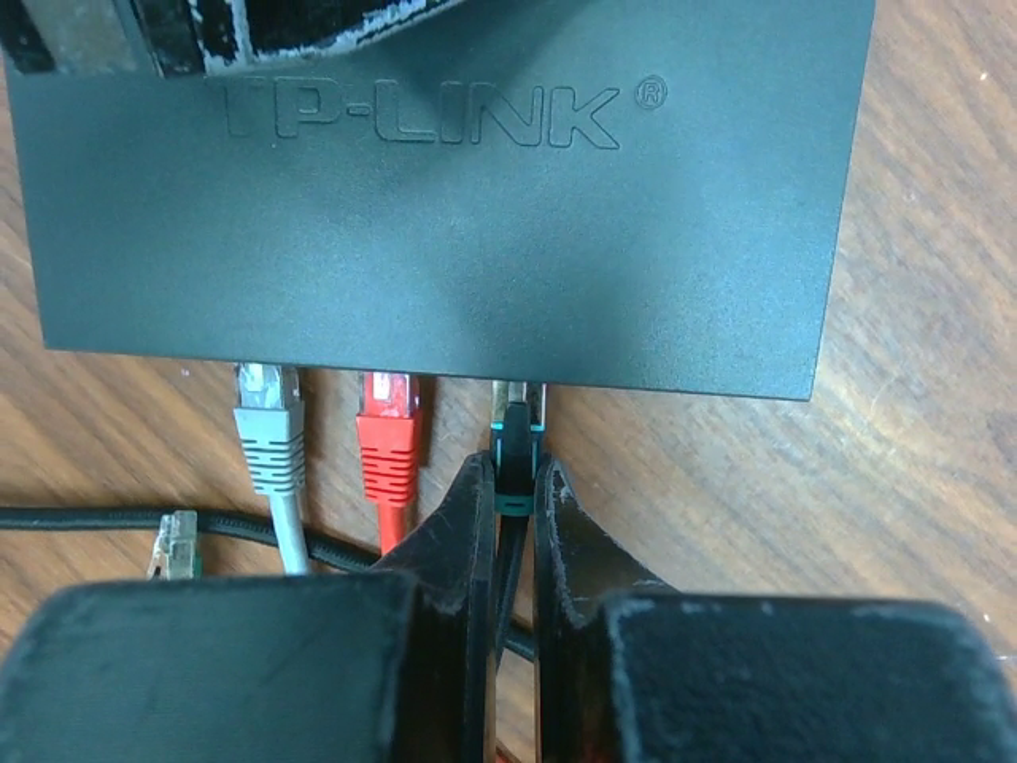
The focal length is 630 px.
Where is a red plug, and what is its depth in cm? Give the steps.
Position in the image: (390, 396)
Edges: (361, 462), (417, 462)
Apparent size = 417 − 361 = 56 px
Actual size ≈ 1.3 cm
Distance = focal length × actual size ÷ apparent size = 630 × 1.3 ÷ 56 = 14.6 cm
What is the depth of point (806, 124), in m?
0.104
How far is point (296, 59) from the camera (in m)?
0.106
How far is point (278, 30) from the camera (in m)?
0.069
